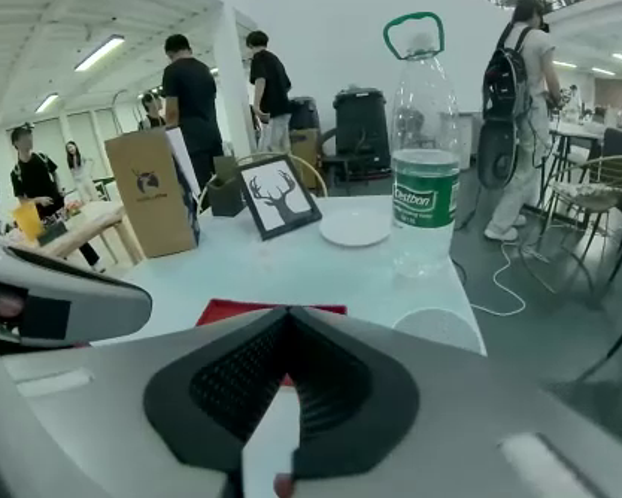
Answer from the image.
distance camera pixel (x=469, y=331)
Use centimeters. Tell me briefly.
Around 16.4 centimeters.
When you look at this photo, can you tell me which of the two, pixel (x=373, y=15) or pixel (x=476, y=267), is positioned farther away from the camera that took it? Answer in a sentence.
Pixel (x=373, y=15) is the more distant one.
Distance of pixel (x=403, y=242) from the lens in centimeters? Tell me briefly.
About 30.7 centimeters.
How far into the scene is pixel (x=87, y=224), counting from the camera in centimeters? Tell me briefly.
Maybe 57.6 centimeters.
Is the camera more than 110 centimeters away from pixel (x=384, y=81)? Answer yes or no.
Yes.
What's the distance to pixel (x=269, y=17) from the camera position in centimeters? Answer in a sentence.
It's 201.7 centimeters away.
